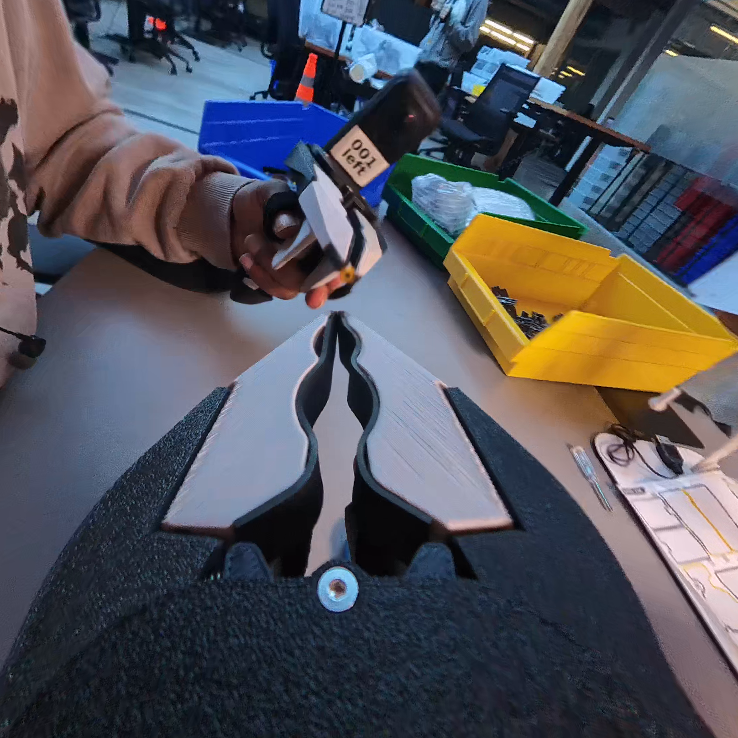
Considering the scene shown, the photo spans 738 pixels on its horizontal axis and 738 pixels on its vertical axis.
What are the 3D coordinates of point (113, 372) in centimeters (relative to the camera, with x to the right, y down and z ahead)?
(-18.3, 0.2, 24.8)

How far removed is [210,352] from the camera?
11.53 inches

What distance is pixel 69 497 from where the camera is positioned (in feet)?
0.620

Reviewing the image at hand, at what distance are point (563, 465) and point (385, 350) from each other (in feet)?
1.014

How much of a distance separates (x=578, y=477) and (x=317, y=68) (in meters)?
2.890

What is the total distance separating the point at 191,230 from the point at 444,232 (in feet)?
1.246

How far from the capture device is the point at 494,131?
3.261 metres

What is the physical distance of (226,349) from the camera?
30.1cm

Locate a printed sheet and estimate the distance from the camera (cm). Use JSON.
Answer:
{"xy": [710, 553], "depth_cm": 32.4}

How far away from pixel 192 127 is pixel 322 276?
320.9 cm

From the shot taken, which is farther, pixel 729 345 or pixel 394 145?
pixel 729 345

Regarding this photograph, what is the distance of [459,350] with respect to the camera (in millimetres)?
428

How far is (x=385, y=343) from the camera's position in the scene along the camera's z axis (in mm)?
114

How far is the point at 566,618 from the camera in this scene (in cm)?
5.6

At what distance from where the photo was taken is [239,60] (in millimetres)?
4444

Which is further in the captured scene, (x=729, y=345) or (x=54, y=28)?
(x=729, y=345)

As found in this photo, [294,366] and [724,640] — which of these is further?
[724,640]

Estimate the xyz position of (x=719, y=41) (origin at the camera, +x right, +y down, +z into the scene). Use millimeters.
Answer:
(3806, -3603, 4163)
